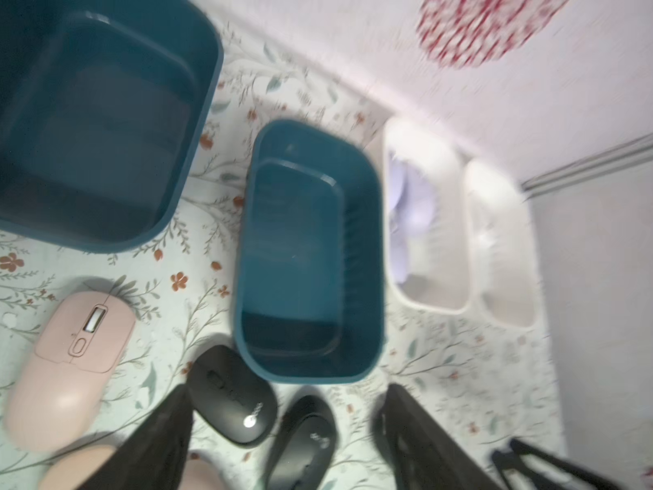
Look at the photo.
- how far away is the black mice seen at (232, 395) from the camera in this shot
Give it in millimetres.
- ~238 millimetres
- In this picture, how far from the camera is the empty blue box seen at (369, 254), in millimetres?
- ~334 millimetres
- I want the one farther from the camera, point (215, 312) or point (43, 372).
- Point (215, 312)
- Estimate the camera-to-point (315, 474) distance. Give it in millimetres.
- ~272 millimetres
